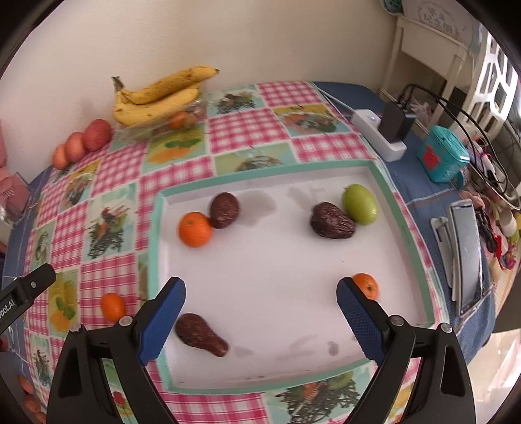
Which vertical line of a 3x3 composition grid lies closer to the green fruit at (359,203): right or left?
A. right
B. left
A
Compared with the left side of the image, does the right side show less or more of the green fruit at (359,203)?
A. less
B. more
B
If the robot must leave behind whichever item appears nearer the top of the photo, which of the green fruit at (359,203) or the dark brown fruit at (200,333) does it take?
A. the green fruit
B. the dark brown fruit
B
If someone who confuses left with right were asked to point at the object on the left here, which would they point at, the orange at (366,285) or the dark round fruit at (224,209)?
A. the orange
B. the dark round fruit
A
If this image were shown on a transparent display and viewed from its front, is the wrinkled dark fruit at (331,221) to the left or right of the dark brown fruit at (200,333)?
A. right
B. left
A
